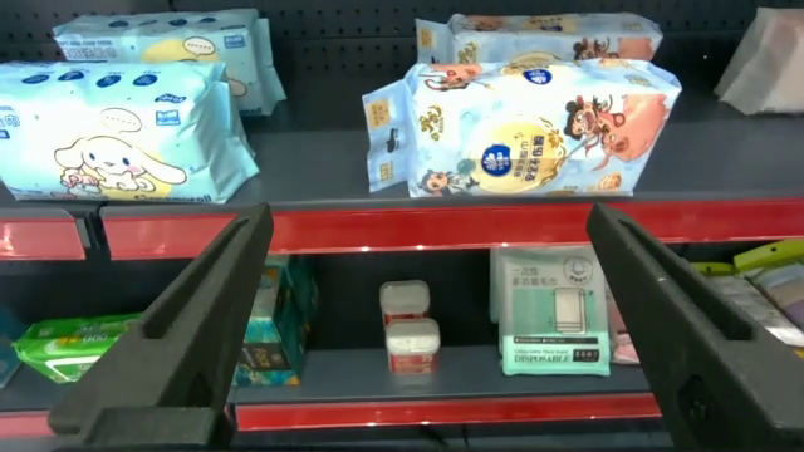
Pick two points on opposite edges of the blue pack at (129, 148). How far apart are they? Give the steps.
Actual size ~ 12.2 cm
Endpoints: (129, 63), (129, 200)
Size in pixels = 200 - 63 = 137 px
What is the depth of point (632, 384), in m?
0.674
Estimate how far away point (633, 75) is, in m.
0.336
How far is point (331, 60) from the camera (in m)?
0.561
